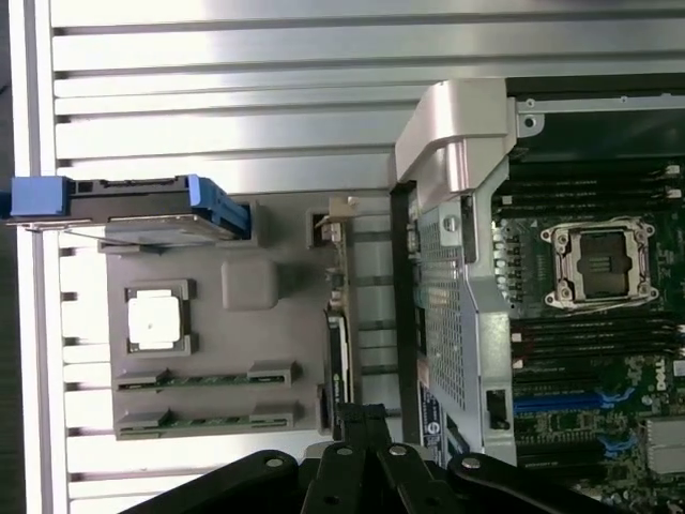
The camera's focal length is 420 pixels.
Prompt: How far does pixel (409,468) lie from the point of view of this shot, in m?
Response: 0.100

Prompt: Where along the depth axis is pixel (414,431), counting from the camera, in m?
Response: 0.360

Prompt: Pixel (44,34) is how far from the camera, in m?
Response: 0.378

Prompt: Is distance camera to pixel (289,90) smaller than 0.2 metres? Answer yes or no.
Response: no

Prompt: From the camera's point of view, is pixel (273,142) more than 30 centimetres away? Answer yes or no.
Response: yes

